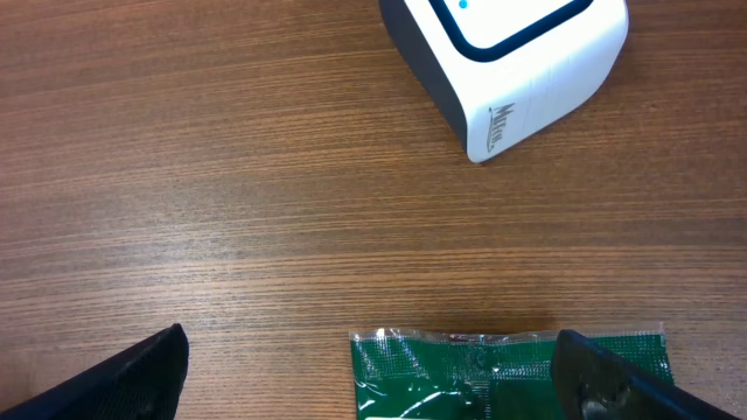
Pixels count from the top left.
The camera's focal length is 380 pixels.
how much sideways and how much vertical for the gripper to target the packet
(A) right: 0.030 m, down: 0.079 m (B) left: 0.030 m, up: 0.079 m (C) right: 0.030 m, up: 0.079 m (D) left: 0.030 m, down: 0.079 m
(A) right: 0.030 m, down: 0.079 m
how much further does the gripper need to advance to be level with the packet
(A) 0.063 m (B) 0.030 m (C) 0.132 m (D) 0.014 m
(A) 0.063 m
